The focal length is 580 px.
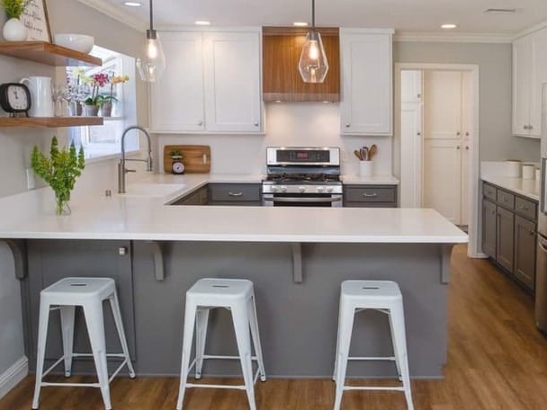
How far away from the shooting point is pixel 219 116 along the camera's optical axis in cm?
503

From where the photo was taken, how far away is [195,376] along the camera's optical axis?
298 centimetres

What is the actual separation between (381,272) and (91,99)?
87.9 inches

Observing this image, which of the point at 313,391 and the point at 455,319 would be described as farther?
the point at 455,319

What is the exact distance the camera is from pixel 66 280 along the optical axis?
2.81 meters

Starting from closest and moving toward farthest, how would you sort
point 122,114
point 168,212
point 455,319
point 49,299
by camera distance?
1. point 49,299
2. point 168,212
3. point 455,319
4. point 122,114

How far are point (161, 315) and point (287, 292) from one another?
65 centimetres

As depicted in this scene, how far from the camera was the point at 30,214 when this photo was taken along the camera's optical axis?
300 cm

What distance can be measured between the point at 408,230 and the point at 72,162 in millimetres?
1712

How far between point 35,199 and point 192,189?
1.43 meters

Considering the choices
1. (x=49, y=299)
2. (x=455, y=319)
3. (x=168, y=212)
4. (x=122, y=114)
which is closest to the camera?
(x=49, y=299)

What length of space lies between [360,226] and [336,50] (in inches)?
101

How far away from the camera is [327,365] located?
2955mm

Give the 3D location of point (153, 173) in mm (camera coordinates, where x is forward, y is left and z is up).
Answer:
(5254, 1078, 288)

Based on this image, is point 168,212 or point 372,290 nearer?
point 372,290

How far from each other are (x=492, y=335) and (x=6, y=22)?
3150 millimetres

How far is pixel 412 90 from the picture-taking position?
6.76 m

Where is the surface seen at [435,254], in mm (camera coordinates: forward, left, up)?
(2864, -801, -242)

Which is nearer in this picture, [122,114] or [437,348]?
[437,348]

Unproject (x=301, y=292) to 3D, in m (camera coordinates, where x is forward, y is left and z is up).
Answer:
(2.93, -0.14, -0.44)

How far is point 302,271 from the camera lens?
2.90 metres

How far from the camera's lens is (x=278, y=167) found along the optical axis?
5.29 m

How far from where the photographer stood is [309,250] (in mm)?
2896
